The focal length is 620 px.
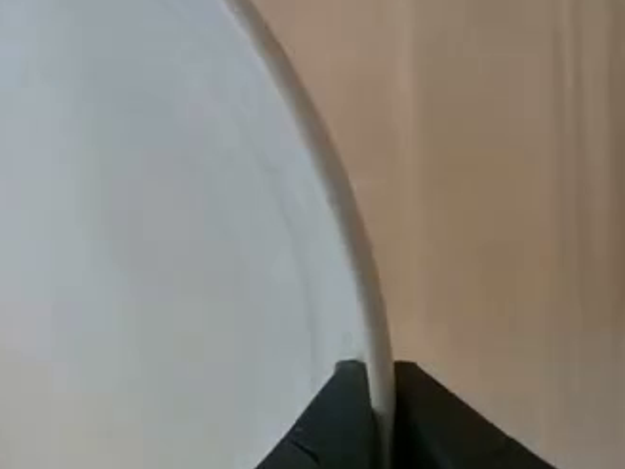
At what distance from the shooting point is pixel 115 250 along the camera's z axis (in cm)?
14.4

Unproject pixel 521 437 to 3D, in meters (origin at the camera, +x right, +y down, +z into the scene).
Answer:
(0.074, 0.072, 0.212)

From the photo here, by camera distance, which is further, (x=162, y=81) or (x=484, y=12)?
(x=484, y=12)

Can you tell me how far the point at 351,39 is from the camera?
230 millimetres

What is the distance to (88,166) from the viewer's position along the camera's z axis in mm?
141

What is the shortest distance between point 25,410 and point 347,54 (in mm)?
160

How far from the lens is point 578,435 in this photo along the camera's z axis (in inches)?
7.98

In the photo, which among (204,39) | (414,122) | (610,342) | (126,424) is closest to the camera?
(204,39)

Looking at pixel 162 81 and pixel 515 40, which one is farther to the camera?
pixel 515 40

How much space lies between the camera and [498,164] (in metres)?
0.21

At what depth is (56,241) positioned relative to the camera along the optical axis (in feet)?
0.50

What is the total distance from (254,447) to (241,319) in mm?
29

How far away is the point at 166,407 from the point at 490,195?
5.05 inches

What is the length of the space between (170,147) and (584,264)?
5.50 inches

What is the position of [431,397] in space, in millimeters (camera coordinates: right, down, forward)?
(17, 23, 87)

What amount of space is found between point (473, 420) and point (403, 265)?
151mm

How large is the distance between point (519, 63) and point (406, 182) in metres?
0.05

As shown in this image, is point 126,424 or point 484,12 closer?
point 126,424

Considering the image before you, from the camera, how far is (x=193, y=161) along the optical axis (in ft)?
0.41

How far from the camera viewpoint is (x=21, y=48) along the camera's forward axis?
0.455ft

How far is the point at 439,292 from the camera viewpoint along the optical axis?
0.22m

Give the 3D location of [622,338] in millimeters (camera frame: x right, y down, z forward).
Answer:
(100, 34, 194)

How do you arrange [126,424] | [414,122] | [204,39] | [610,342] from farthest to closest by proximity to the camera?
[414,122], [610,342], [126,424], [204,39]
